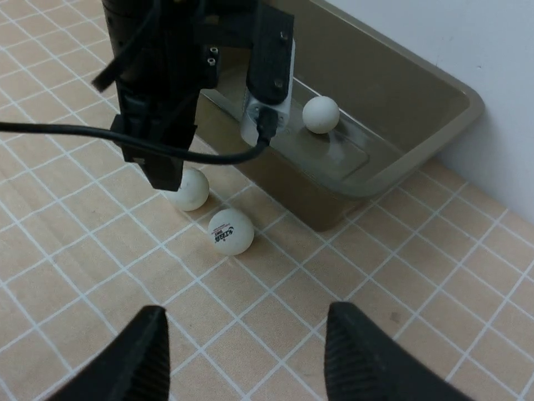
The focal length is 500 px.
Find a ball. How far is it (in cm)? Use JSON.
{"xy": [230, 230], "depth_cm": 42.1}
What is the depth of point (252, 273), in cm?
43.9
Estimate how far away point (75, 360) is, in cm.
36.9
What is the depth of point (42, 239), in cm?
43.7
